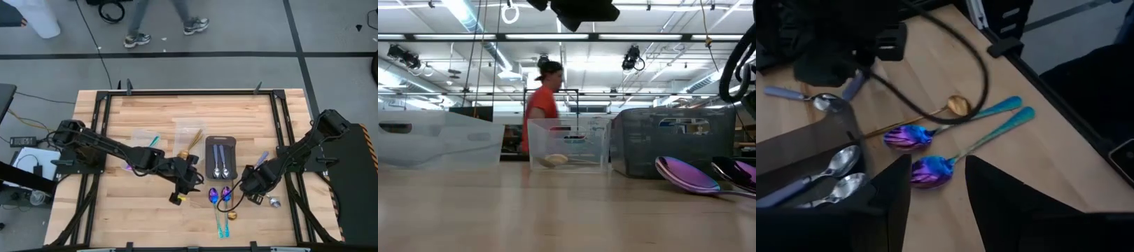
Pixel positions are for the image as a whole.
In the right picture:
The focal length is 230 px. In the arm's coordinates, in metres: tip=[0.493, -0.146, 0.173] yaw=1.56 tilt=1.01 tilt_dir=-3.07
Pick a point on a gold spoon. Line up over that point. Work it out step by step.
Gold spoon: at (957, 105)
Where the gripper would land: (952, 240)
Gap right in the image ≈ 0.021 m
Gap up in the image ≈ 0.172 m
Image right, in the arm's axes = (cos(yaw), sin(yaw)) = (cos(1.56), sin(1.56)) = (0.011, 1.000)
Image up, in the arm's axes = (-sin(yaw), cos(yaw)) = (-1.000, 0.011)
Move = gap right * image right + gap up * image up = 0.021 * (0.011, 1.000) + 0.172 * (-1.000, 0.011) = (-0.172, 0.023) m
Target = tip + move = (0.493, -0.146) + (-0.172, 0.023) = (0.321, -0.123) m
Distance to move = sqrt((-0.172)^2 + 0.023^2) = 0.174 m
Lined up to begin with (within 0.02 m)? 0.174 >= 0.02, so no
